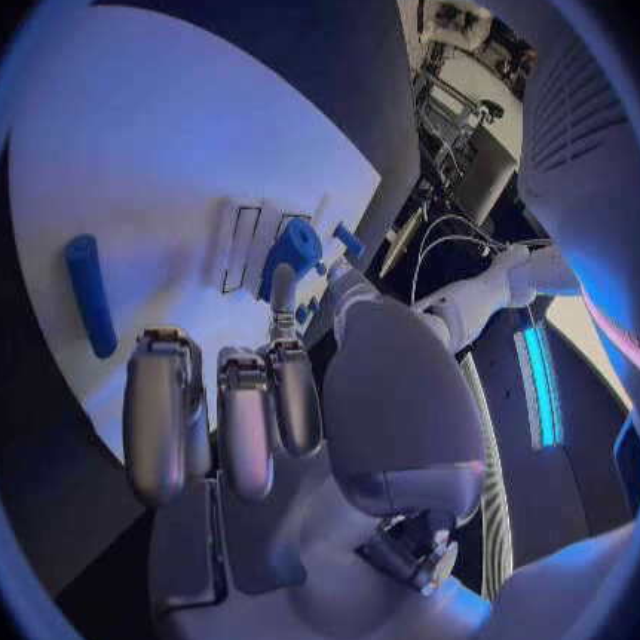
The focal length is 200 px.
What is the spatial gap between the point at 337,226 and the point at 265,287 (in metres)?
0.135

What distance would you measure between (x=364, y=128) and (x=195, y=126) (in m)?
0.175

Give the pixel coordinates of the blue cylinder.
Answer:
[91, 290]

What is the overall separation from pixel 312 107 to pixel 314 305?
0.250 meters

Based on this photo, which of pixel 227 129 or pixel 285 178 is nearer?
pixel 227 129

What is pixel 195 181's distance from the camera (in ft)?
0.266

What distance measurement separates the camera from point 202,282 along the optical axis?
0.125 meters

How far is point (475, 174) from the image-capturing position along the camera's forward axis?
1.023 meters

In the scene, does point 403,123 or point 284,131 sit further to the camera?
point 403,123

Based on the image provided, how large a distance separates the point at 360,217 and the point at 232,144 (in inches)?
10.50

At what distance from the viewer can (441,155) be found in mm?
1029

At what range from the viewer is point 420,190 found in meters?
0.658

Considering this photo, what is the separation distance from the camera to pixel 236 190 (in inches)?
4.19

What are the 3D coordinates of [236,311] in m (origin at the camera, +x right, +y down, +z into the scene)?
(-0.079, -0.007, 0.181)

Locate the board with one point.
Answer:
[161, 150]

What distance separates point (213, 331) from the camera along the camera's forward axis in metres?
0.164

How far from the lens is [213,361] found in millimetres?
188

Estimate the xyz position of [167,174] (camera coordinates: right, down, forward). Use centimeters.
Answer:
(-7.0, -5.4, 6.6)
